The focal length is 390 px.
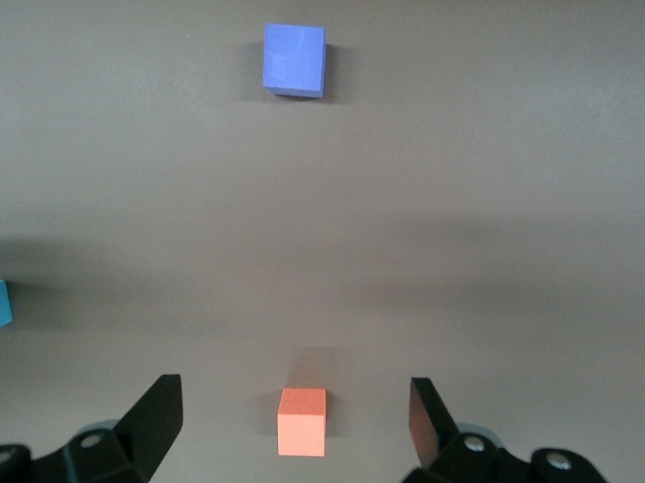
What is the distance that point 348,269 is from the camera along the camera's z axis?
50.8cm

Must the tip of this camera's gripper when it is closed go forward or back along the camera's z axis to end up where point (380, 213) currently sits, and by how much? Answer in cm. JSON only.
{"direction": "forward", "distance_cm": 32.6}

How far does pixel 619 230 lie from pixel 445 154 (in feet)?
0.800

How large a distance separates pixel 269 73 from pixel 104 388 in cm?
49.3

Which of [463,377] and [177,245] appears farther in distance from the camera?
[463,377]

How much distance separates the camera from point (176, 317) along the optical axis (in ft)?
1.737

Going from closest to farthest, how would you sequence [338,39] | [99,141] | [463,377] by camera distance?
1. [338,39]
2. [99,141]
3. [463,377]

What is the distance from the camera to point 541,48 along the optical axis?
0.441m

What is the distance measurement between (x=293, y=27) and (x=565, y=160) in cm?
35.3

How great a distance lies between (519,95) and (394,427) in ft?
1.547

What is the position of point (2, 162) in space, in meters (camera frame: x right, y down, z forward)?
(-0.405, -0.101, 0.485)

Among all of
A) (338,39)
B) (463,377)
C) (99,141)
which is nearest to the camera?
(338,39)

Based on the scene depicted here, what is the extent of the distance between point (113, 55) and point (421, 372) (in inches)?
22.09

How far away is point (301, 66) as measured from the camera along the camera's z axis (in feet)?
1.302

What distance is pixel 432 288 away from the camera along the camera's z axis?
1.676 ft

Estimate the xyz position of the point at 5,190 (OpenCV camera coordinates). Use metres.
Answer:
(-0.408, -0.067, 0.493)

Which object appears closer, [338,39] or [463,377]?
[338,39]

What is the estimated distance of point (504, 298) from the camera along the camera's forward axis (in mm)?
512

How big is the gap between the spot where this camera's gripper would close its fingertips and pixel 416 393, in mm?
51

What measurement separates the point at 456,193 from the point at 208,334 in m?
0.377

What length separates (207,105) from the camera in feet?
1.523

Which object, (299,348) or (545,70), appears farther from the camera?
(299,348)

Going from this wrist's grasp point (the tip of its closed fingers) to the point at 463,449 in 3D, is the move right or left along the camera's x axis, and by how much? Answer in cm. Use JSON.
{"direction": "right", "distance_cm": 4.7}

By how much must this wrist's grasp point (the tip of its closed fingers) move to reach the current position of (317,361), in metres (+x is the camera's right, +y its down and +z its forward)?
(0.001, 0.105, 0.376)

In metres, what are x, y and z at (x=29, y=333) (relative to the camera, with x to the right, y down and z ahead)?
(-0.413, 0.127, 0.540)

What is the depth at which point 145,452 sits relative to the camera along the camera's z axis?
4.73 inches

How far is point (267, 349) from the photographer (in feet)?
1.765
